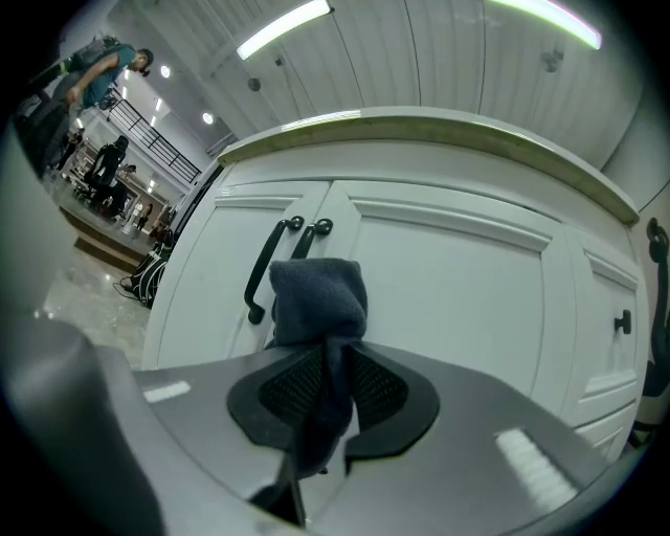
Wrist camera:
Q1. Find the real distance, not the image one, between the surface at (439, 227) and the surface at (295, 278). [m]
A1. 0.13

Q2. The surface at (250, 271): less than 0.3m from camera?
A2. Yes

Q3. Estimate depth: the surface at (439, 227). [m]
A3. 0.13

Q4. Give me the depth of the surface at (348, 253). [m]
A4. 0.14

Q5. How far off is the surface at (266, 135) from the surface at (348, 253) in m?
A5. 0.29

